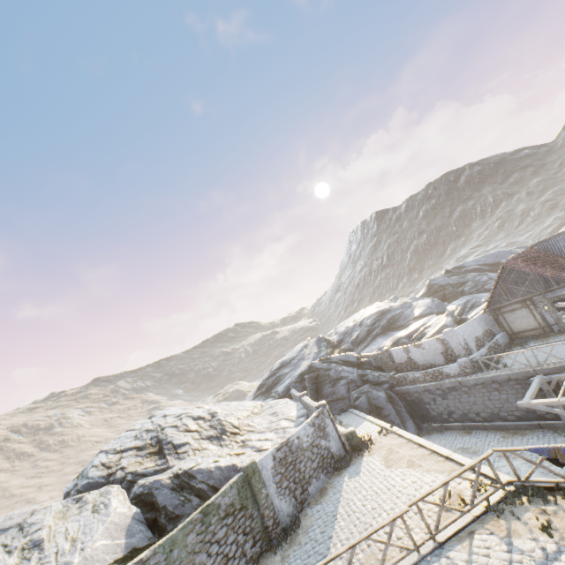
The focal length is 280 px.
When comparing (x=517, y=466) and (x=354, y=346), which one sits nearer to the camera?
(x=517, y=466)

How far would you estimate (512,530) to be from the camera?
25.9 ft

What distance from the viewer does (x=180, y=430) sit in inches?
806

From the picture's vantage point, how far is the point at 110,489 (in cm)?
1343

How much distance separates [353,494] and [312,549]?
2.99m

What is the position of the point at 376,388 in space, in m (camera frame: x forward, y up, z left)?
(24.66, -9.28, -8.21)

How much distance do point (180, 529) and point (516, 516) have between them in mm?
10919

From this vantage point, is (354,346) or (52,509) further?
(354,346)

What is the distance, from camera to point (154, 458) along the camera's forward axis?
17.7 m

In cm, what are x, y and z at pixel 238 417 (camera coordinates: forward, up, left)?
(2352, -1121, 364)

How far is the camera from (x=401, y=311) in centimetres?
3728

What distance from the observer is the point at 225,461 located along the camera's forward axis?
587 inches

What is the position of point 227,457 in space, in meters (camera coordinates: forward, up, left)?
(15.52, -9.62, 3.03)

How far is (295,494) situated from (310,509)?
88cm

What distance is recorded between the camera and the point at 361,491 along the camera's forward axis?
12.7 metres

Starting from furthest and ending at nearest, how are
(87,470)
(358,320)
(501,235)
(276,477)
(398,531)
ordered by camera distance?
(501,235) → (358,320) → (87,470) → (276,477) → (398,531)

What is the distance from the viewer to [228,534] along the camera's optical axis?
436 inches

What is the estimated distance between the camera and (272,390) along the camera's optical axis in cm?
3406

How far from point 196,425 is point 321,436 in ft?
34.3

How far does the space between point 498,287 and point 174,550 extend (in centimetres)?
2529

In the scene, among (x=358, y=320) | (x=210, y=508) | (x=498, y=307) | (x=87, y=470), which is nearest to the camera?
(x=210, y=508)

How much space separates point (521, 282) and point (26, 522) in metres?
31.3

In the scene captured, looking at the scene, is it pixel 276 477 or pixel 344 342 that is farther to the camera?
pixel 344 342
